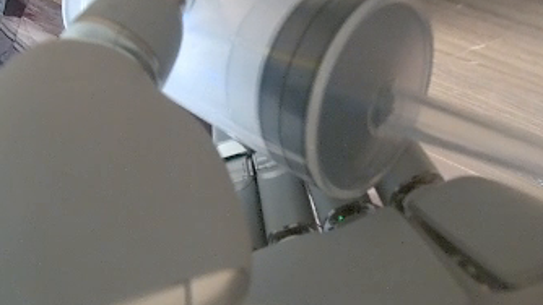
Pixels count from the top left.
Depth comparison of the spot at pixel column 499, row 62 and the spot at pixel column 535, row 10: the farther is the spot at pixel column 499, row 62.
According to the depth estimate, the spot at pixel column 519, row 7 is 11.3 centimetres from the camera.
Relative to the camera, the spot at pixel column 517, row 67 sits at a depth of 14.7 centimetres.
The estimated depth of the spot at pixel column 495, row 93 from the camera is 18.0 centimetres.
